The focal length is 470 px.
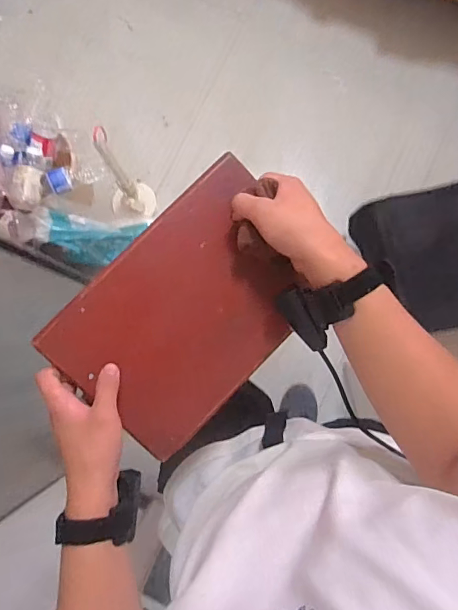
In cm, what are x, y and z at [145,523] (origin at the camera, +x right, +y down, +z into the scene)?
(-11.1, 29.2, 62.2)

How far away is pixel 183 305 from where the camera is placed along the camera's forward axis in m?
0.514

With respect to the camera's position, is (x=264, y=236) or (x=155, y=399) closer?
(x=264, y=236)

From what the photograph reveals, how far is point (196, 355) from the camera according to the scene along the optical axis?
1.702ft

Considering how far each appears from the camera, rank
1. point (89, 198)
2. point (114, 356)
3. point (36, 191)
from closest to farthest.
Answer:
point (114, 356) < point (36, 191) < point (89, 198)

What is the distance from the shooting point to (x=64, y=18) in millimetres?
1507

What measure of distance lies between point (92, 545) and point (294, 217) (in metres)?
0.352

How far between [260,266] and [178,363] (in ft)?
0.458

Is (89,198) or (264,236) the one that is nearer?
(264,236)

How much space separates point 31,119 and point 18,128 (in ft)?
0.135

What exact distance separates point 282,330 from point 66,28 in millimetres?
1474

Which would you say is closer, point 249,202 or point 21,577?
point 249,202

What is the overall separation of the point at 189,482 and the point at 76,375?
0.747 feet

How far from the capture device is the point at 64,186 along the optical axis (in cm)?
121.3

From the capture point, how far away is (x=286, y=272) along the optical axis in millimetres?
507

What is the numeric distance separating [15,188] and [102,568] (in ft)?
3.165

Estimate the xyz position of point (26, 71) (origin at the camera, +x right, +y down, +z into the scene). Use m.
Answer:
(-0.651, -0.749, 1.498)

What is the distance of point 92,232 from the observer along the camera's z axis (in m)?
1.261

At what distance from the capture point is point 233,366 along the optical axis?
522 millimetres

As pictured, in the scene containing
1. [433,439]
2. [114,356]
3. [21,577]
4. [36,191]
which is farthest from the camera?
[36,191]

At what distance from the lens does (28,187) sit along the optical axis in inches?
44.74

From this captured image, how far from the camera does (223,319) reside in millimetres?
520

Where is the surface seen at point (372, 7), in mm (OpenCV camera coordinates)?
(438, -906, 1421)
